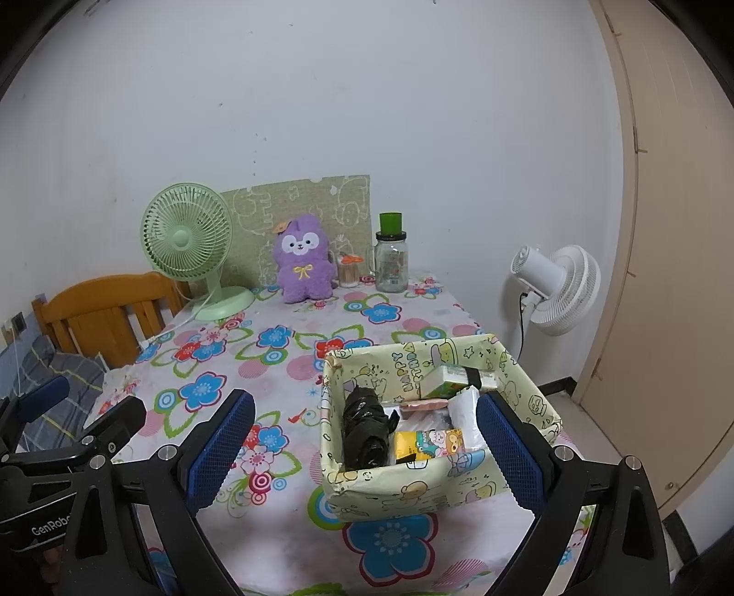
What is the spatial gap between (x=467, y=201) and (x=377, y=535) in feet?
2.634

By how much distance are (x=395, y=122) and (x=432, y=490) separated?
77.5 cm

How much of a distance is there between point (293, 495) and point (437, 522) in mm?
144

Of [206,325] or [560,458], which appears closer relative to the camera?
[560,458]

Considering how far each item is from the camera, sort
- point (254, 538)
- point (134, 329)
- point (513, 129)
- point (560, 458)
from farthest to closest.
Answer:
point (134, 329) > point (513, 129) > point (254, 538) > point (560, 458)

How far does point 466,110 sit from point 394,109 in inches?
8.34

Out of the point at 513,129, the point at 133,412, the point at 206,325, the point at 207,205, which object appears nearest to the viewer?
the point at 133,412

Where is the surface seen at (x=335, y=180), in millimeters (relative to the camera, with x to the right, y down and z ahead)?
(-78, -348, 675)

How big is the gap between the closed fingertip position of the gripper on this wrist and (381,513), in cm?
14.0

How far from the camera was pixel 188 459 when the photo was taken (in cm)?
6.3

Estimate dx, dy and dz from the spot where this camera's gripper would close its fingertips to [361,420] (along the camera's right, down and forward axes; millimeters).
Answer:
(-5, 59, 116)

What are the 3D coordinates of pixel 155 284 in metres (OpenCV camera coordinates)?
(-0.625, -0.090, 0.673)

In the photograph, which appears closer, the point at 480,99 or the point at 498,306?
the point at 480,99

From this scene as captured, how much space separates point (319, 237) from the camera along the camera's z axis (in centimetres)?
67.1

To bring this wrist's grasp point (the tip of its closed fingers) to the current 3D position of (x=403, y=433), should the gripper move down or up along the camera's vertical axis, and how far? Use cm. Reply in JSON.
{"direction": "down", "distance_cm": 6.5}

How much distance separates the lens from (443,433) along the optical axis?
0.234 metres

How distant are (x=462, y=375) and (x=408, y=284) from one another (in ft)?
1.513

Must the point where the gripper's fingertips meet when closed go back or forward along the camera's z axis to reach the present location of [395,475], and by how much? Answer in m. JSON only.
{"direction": "forward", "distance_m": 0.037}

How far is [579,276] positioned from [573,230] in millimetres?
345

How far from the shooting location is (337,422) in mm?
244

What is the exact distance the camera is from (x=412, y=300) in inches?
24.81

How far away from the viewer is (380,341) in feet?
1.605

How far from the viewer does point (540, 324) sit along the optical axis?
0.708 meters

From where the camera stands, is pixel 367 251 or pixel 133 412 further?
pixel 367 251

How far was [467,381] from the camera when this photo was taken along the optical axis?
27.0cm

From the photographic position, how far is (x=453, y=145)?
657 millimetres

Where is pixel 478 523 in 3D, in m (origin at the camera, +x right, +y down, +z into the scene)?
(0.106, 0.194, 0.194)
